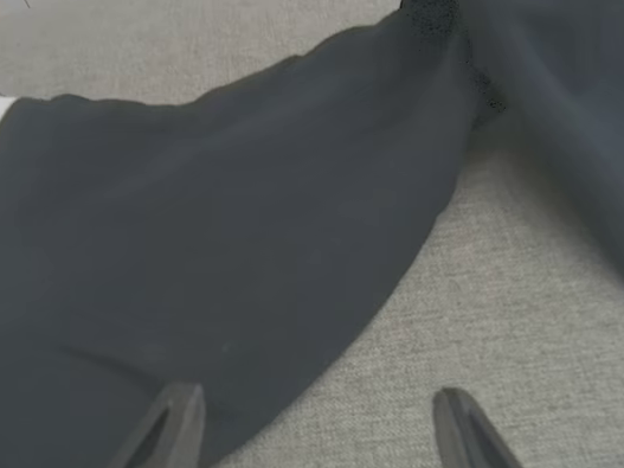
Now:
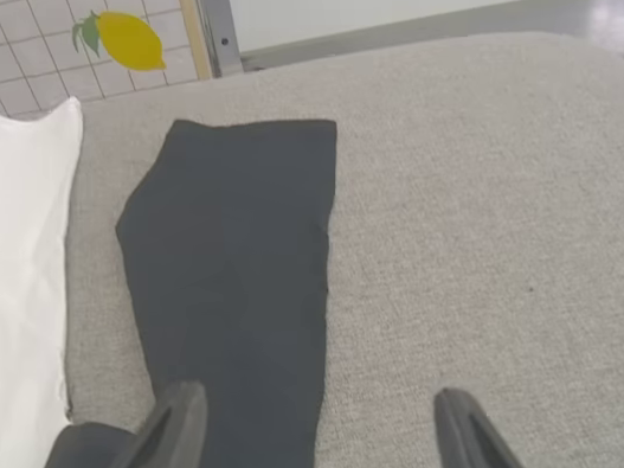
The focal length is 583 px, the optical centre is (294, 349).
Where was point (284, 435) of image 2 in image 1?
out of view
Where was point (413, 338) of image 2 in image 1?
out of view
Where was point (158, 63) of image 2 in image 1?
out of view
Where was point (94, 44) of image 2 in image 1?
out of view
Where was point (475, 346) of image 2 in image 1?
out of view
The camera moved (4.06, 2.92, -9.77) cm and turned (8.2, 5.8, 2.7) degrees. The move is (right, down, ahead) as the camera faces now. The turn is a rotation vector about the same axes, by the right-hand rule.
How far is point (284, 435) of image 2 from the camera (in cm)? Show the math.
Match in image 1: out of view, so can't triangulate
Depth ≈ 21.6 cm
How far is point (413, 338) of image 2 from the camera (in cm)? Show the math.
Match in image 1: out of view, so can't triangulate
Depth ≈ 24.5 cm
